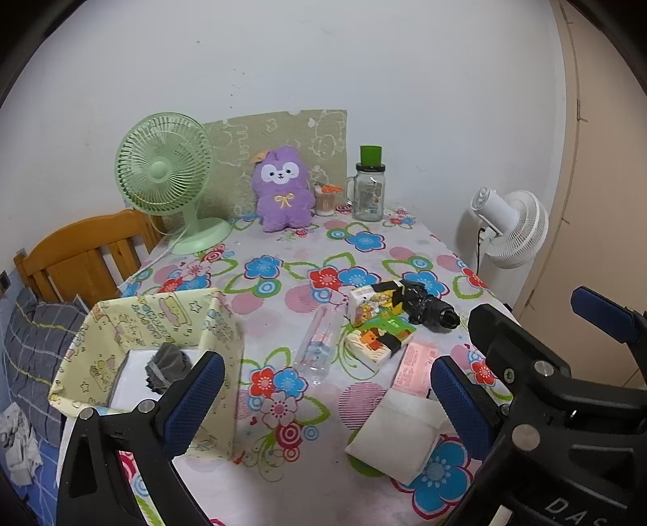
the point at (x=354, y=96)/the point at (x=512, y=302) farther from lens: point at (x=512, y=302)
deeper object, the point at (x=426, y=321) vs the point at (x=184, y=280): point at (x=184, y=280)
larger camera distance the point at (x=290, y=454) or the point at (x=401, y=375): point at (x=401, y=375)
